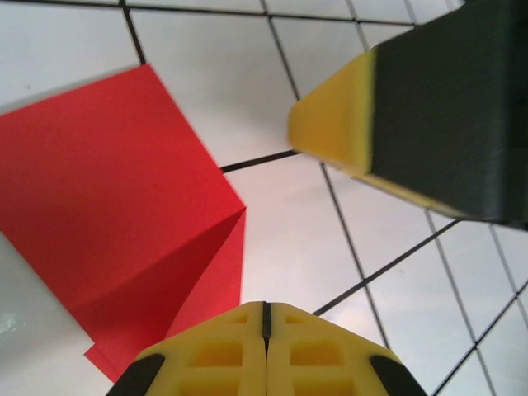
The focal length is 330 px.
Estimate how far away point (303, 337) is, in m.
0.07
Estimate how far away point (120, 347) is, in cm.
14.1
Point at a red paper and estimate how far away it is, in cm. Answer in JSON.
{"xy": [120, 209], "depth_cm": 15.3}
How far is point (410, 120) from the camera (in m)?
0.09
